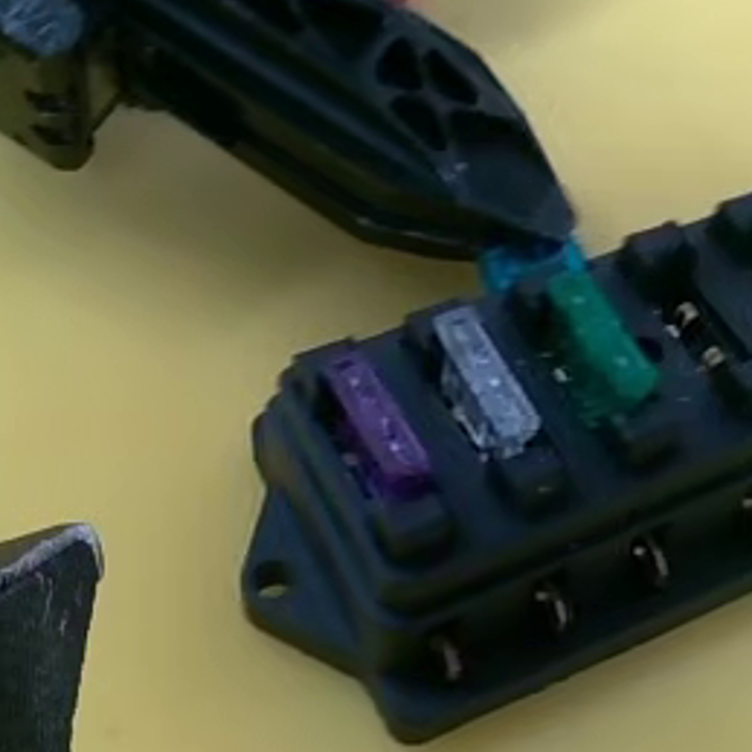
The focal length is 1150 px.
Q: Which would hide a smaller part of the camera image when carried close to the lens, the teal fuse at pixel column 611, row 376 or the fuse box at pixel column 541, row 474?
A: the teal fuse
Q: Is the teal fuse at pixel column 611, row 376 less likely than the fuse box at pixel column 541, row 474 to fit entirely within the robot hand?
A: no
Q: To stop the teal fuse at pixel column 611, row 376 from being pushed sideways into the small blue fuse at pixel column 495, row 416, which side of the teal fuse at pixel column 611, row 376 should a stopper go on, left or right, as the camera sees it?
A: left
Q: To centre the teal fuse at pixel column 611, row 376 by extending the frame, which side should I extend, left or right?
A: right
